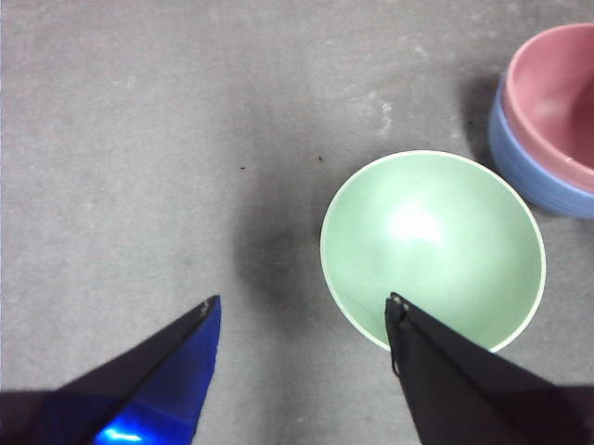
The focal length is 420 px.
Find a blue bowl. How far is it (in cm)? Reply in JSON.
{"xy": [539, 185], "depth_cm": 31.2}
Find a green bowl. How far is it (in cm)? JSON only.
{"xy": [425, 226], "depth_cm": 35.8}
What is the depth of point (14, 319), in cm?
36.1
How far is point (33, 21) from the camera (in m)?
0.47
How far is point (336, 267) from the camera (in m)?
0.32
